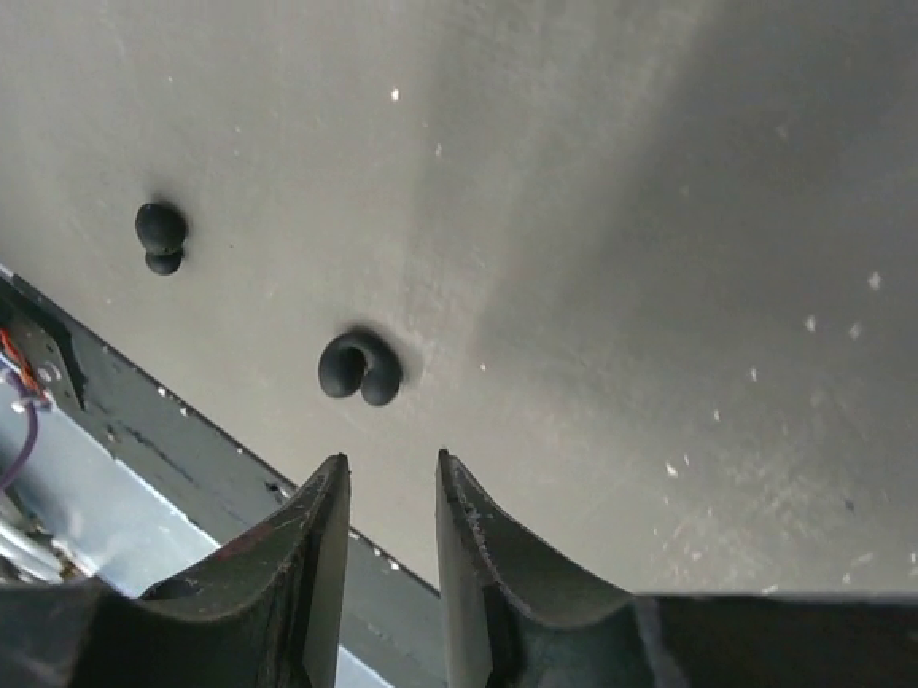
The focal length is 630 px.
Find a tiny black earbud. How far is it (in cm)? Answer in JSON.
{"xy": [361, 362], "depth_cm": 19.8}
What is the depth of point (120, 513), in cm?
50.6
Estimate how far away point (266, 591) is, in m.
0.072
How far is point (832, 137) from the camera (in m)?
0.098
